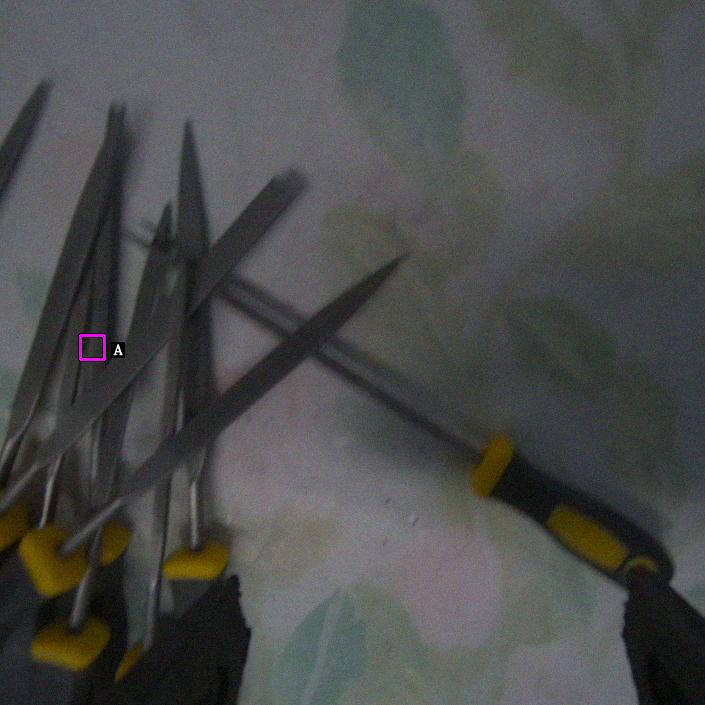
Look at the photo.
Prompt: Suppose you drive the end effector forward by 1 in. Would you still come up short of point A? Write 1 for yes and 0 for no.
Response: 1

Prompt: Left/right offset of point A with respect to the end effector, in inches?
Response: left by 3.8

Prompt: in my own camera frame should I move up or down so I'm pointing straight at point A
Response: up

